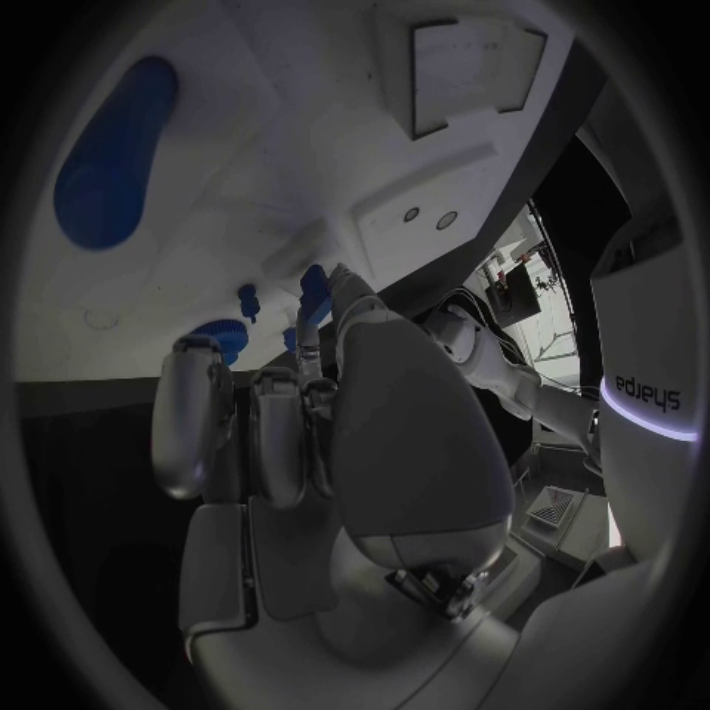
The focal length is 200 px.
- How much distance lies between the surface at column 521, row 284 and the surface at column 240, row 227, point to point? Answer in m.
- 1.756 m
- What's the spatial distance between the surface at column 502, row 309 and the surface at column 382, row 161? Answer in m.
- 1.781 m
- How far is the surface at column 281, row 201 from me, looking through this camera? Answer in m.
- 0.085 m
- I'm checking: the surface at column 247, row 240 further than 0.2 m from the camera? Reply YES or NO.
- NO
